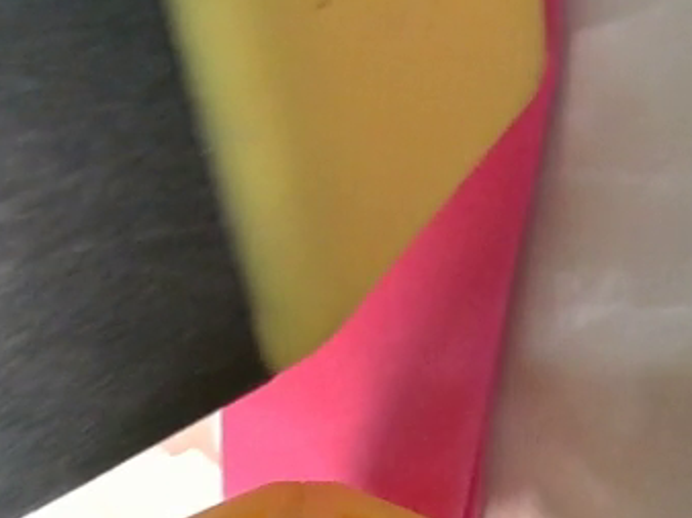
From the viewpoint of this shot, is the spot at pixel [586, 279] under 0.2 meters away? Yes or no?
Yes.
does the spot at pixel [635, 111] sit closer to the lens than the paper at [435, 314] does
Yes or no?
Yes.
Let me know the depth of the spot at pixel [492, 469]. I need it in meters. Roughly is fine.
0.10 meters.
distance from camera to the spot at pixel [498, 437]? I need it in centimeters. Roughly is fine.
10 centimeters.
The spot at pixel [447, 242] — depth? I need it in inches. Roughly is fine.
4 inches.
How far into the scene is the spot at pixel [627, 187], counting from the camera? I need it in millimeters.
79 millimeters.
